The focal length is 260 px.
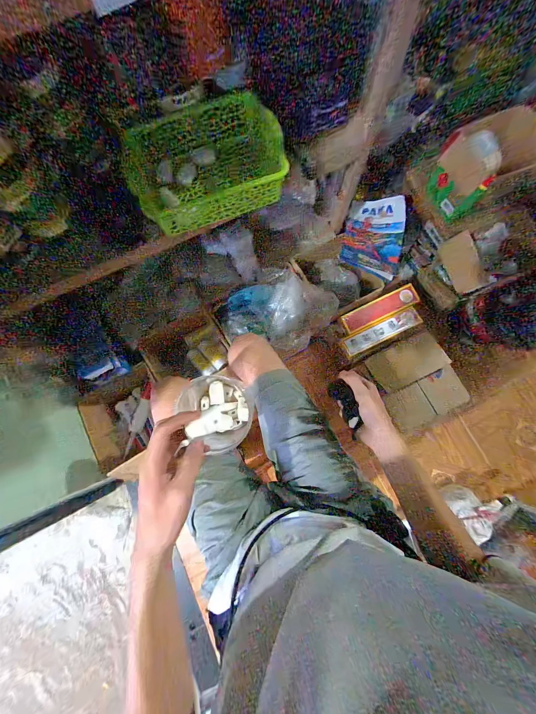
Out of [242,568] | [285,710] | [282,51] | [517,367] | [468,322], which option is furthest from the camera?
[468,322]

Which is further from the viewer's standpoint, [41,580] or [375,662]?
[41,580]

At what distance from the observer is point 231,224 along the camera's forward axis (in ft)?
2.69

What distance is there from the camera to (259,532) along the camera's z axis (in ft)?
1.51

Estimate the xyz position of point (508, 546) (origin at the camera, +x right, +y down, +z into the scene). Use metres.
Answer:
(0.765, 0.603, 0.830)

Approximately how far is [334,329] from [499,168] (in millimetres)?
643

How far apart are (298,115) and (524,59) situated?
0.60 meters

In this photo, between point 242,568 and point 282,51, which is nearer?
point 242,568

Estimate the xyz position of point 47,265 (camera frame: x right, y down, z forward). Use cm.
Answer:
(-52.8, -22.0, 62.5)

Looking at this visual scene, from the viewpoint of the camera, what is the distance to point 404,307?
935 mm

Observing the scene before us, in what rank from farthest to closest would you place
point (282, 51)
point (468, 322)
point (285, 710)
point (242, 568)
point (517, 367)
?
point (468, 322) → point (517, 367) → point (282, 51) → point (242, 568) → point (285, 710)

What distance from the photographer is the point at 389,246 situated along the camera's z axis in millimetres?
913

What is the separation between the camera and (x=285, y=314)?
88.5 cm

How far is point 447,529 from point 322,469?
0.19 m

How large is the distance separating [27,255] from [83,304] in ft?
0.52

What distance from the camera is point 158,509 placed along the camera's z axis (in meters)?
0.27

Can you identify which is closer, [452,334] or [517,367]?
[517,367]

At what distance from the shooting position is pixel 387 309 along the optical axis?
3.068ft

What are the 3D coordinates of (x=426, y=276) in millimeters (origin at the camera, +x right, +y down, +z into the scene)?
(638, -325, 1050)

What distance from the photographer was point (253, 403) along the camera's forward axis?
52.7cm

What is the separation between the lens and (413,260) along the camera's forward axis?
109.5cm

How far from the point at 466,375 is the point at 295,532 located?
40.27 inches

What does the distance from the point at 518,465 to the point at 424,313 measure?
653 millimetres
